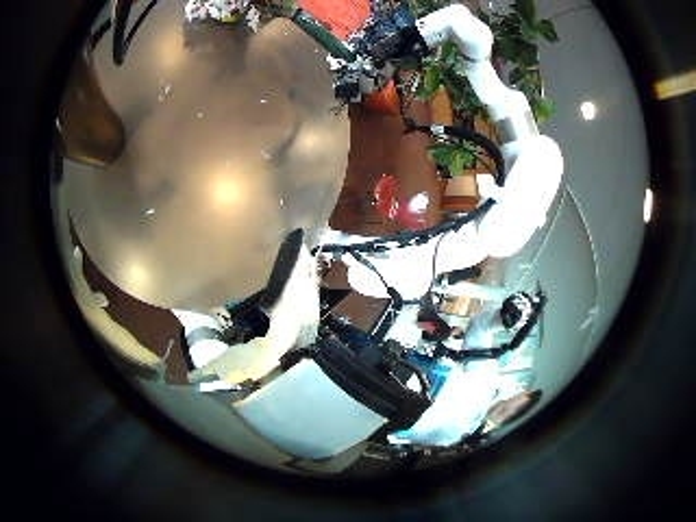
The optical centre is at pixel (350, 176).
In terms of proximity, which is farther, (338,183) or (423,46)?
(338,183)

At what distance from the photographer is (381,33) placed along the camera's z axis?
10.34 inches

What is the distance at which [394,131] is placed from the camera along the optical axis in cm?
290.0

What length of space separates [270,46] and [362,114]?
5.936 ft

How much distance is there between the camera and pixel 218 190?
0.907 ft

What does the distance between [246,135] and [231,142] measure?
0.126 feet

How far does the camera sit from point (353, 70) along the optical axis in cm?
33.0

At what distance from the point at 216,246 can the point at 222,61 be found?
0.405m

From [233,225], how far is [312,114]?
367 mm

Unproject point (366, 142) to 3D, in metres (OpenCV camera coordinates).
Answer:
(0.207, -0.450, 2.130)

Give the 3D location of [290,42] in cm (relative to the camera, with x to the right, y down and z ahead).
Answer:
(-18.5, -41.1, 39.4)

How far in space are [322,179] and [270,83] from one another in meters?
0.311

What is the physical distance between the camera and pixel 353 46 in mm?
323

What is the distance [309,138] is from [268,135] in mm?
130

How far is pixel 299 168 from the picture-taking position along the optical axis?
438 mm

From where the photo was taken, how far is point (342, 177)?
22.87 inches

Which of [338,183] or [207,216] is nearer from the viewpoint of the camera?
[207,216]

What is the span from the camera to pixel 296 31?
1.333ft

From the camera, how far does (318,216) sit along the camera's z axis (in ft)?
1.608

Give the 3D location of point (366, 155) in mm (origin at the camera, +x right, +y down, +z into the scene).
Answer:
(205, -277, 2127)
